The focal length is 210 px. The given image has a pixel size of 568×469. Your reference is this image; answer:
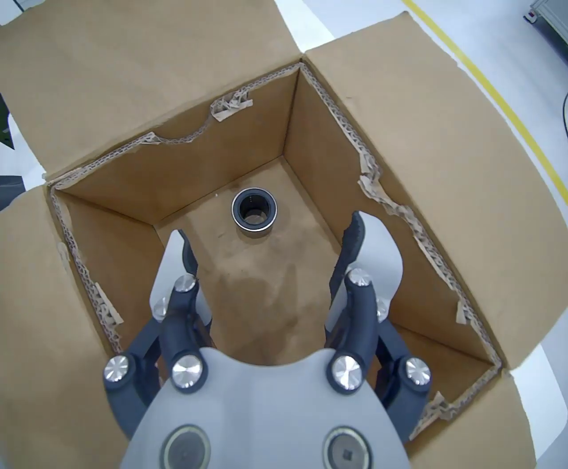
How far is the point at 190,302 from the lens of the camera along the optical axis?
0.271 ft

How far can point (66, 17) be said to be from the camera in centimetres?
13.3

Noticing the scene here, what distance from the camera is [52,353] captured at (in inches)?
4.87

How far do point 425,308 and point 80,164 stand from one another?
316mm

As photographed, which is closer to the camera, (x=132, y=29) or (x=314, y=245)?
(x=132, y=29)

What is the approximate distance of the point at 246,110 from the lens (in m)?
0.19

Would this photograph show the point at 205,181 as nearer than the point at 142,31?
No

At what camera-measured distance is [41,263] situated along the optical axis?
133 mm

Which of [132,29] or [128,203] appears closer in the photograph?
[132,29]

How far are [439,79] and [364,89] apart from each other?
7.2 cm

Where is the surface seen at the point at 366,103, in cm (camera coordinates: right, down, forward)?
(7.5, -10.0, 16.6)

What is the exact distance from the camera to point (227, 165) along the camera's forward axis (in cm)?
26.2

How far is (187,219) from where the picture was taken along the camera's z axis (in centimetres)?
29.8

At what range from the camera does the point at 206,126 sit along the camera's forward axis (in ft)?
0.60

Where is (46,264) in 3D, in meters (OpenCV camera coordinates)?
(-0.155, 0.027, 0.133)

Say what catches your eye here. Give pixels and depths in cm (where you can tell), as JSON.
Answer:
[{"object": "black ring", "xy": [255, 215]}, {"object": "box", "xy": [187, 177], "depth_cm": 23.7}]

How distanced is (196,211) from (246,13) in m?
0.23

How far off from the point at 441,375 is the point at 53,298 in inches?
11.83
